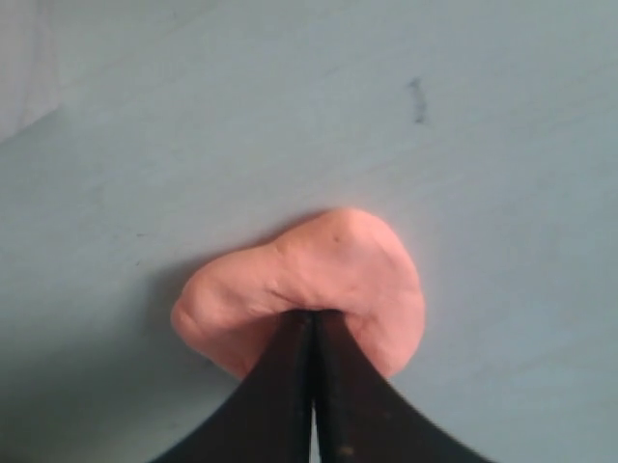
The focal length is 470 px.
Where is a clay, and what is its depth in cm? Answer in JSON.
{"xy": [342, 260], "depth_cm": 11.2}
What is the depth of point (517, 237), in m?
0.125
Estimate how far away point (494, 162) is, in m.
0.115
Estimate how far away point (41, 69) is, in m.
0.097
